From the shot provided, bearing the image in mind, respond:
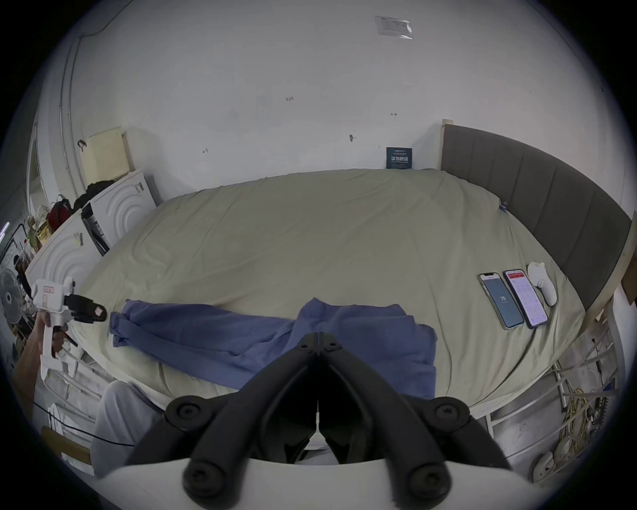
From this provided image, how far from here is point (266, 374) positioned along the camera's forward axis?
2.61 inches

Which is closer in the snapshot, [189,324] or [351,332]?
[351,332]

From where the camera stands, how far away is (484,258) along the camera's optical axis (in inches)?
13.81

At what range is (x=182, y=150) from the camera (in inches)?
39.39

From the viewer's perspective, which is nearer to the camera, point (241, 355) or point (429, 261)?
point (241, 355)

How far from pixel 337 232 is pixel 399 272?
0.640 feet

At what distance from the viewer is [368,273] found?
14.49 inches

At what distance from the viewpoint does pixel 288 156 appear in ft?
3.51

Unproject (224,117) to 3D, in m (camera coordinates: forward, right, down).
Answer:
(0.886, -0.601, -0.876)

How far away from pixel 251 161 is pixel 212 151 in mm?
312

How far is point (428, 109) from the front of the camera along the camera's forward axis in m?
0.80

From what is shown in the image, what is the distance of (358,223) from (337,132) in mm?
789

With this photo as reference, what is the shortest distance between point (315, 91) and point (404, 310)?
1.17 metres

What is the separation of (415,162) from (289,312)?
4.005 feet

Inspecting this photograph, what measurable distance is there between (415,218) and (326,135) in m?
0.81

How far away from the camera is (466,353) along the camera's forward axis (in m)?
0.21

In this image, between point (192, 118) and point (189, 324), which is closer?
point (189, 324)

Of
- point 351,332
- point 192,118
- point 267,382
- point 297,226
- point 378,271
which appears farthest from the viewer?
point 192,118

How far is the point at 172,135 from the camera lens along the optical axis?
36.05 inches

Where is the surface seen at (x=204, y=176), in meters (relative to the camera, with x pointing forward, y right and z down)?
(1.138, -0.835, -0.575)

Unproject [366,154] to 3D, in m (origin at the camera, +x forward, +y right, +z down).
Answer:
(1.043, 0.293, -0.628)

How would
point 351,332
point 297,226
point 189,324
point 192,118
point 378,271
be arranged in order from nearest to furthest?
point 351,332, point 189,324, point 378,271, point 297,226, point 192,118

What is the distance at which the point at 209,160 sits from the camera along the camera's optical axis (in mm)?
1063
